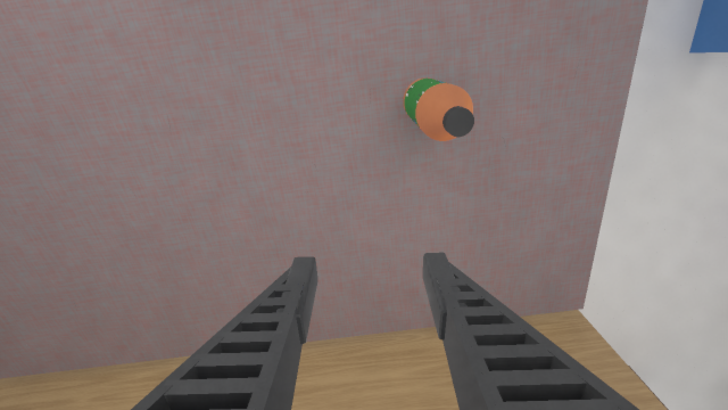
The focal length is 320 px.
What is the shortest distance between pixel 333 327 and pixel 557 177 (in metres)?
0.531

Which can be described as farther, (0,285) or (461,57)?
(0,285)

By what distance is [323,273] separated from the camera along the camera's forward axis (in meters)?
0.637

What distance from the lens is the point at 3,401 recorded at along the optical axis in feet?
2.325

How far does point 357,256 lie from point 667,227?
6.425 feet

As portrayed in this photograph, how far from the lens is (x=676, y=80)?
1.397m

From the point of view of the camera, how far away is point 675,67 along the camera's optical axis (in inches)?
54.15

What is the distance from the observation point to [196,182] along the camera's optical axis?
1.801 feet

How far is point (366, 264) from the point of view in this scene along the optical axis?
24.85 inches

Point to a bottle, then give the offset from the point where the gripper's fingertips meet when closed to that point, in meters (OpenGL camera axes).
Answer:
[439, 108], offset (0.082, 0.128, -0.246)

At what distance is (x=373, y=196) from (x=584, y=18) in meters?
0.407

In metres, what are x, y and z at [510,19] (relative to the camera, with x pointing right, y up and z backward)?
(0.210, 0.265, -0.461)

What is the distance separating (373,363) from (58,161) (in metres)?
0.676

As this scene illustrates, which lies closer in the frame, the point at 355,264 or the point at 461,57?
the point at 461,57

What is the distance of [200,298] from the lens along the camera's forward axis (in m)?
0.653

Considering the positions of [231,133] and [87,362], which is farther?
[87,362]

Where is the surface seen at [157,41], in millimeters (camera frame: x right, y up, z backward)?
(-294, 233, -458)

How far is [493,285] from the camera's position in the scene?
0.663 meters
